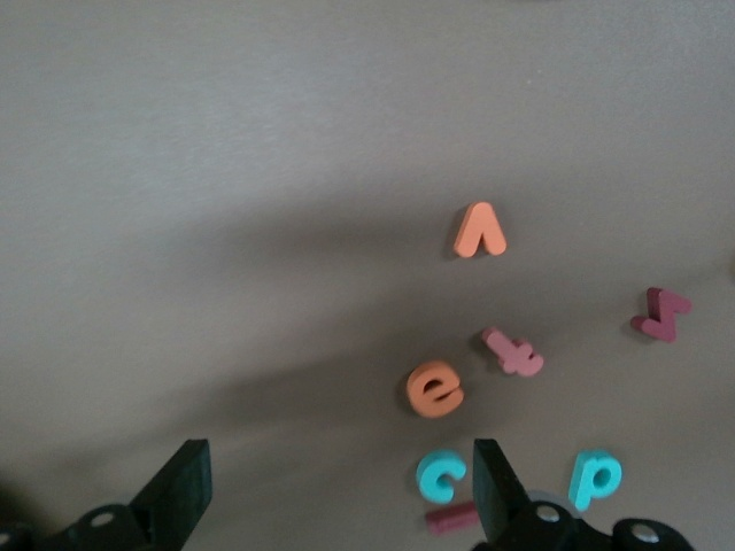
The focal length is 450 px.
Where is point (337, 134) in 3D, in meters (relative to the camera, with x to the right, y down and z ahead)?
(-0.015, -0.062, 0.190)

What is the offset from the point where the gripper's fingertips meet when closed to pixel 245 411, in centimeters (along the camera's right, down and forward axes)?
(-4.9, -0.1, 4.4)

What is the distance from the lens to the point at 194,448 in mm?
140

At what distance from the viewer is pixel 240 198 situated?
0.189 m

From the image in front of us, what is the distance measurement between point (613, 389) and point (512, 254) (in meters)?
0.098

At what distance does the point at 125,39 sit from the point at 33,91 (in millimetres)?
40

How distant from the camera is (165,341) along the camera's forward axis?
0.643ft

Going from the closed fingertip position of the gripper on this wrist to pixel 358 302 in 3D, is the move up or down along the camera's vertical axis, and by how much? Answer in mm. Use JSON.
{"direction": "up", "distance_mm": 52}

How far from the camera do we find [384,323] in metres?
0.210

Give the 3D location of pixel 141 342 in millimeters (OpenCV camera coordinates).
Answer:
(-101, 27, 194)

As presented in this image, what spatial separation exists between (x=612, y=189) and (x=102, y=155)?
0.749ft

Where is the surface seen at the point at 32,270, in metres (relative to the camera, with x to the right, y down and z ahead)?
(-0.140, -0.004, 0.182)

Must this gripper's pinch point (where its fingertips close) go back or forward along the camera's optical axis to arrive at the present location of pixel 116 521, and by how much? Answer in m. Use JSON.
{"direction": "back", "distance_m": 0.063}

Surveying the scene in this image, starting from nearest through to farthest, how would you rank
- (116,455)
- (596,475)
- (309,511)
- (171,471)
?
(171,471) → (116,455) → (309,511) → (596,475)

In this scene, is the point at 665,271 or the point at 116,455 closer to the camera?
the point at 116,455

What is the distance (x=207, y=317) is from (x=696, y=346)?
25.5 centimetres

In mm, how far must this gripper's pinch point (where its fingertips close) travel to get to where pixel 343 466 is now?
65

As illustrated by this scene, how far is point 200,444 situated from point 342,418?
0.085 meters

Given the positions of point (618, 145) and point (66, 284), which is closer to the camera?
point (66, 284)

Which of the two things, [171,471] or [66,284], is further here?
[66,284]

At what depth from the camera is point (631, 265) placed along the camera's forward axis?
224mm

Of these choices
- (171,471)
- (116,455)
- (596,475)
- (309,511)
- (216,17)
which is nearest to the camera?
(171,471)

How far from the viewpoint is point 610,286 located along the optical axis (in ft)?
0.738

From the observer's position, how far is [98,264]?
7.29 inches

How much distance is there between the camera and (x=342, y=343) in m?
0.209

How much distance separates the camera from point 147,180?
0.597 ft

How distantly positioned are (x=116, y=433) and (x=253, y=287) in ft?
0.301
